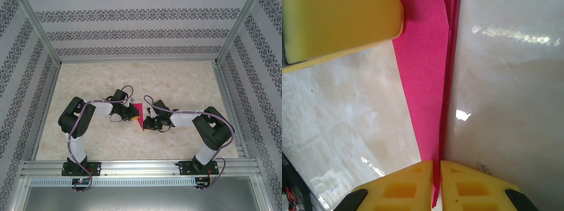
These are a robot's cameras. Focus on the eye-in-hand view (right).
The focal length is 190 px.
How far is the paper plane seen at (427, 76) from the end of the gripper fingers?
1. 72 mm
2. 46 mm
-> 2. 46 mm
